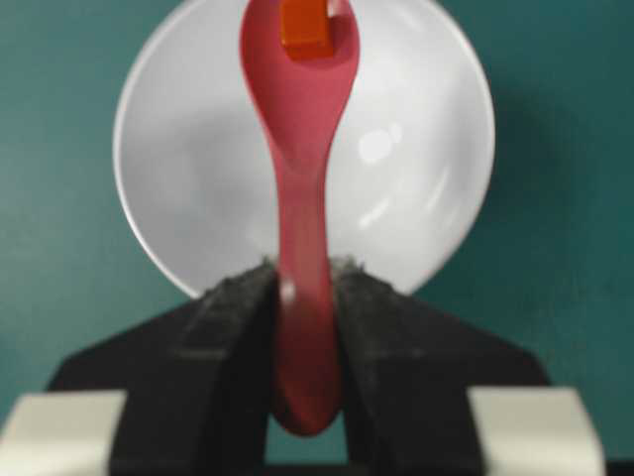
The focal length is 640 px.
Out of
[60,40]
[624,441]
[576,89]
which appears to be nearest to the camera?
[624,441]

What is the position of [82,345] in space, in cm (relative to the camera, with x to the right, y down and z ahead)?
(-11.4, 4.9, 31.8)

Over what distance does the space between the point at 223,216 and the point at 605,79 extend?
0.199 m

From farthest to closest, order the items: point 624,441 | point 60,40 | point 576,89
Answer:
point 60,40
point 576,89
point 624,441

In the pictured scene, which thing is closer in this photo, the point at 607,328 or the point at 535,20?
the point at 607,328

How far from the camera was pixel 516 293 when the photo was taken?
0.985 feet

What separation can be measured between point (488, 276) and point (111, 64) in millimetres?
227

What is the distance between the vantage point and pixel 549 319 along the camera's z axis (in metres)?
0.296

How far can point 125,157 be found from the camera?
26.6 centimetres

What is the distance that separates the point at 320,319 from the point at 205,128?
0.186 m

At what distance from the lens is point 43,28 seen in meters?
0.359

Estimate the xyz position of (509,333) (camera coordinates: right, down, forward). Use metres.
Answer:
(0.091, 0.040, 0.297)

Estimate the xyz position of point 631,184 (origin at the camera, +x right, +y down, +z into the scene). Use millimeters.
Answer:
(151, -29, 306)

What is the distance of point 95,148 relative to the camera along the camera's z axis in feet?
1.114

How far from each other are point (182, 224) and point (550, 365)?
0.177 metres

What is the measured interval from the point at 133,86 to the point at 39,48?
123 millimetres

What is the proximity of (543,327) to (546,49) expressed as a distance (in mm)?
140

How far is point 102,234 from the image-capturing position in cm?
32.8

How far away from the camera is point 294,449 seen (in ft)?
0.974

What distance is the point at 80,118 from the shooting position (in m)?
0.344

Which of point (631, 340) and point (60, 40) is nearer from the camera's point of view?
point (631, 340)

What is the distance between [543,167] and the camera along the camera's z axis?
311 millimetres

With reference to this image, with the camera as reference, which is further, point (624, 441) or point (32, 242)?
point (32, 242)
